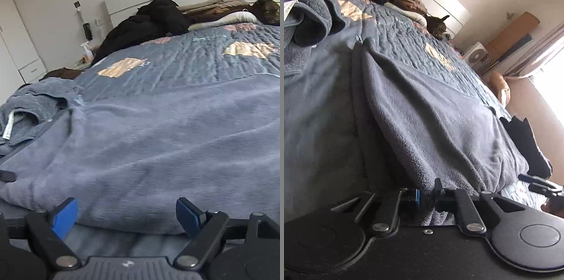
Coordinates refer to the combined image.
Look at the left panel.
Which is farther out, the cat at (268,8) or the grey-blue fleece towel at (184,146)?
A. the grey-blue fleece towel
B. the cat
B. the cat
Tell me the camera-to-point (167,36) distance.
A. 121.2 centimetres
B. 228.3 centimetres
A. 121.2 centimetres
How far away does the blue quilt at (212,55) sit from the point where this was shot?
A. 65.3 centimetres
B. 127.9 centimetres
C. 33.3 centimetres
A. 65.3 centimetres
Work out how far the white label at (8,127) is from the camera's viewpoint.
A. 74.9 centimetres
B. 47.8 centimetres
B. 47.8 centimetres
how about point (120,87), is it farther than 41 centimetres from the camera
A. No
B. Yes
B. Yes
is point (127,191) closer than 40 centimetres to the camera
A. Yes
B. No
A. Yes
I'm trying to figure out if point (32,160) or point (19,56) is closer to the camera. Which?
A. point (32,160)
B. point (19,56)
A. point (32,160)
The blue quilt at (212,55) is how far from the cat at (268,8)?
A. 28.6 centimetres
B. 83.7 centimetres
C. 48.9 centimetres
B. 83.7 centimetres
